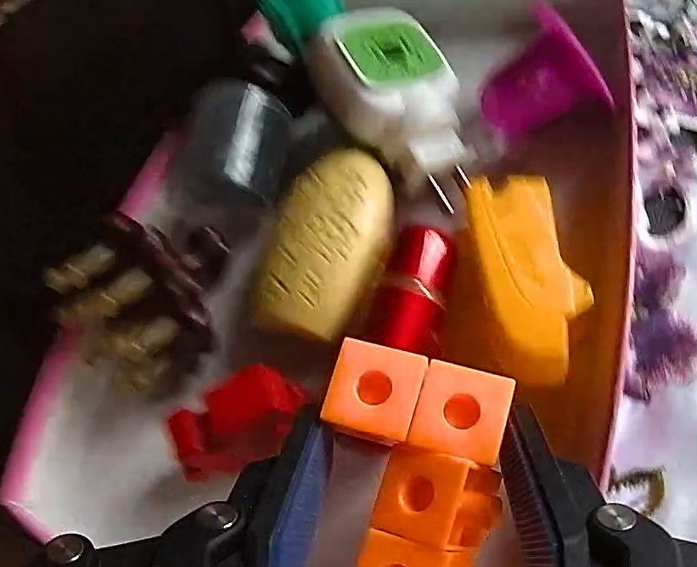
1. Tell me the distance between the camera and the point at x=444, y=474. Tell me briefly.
The camera is 10.3 cm from the point at x=444, y=474.
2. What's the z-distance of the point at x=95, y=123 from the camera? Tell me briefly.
The point at x=95, y=123 sits about 33.1 cm away.
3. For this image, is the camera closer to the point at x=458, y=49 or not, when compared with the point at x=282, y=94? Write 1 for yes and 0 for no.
0
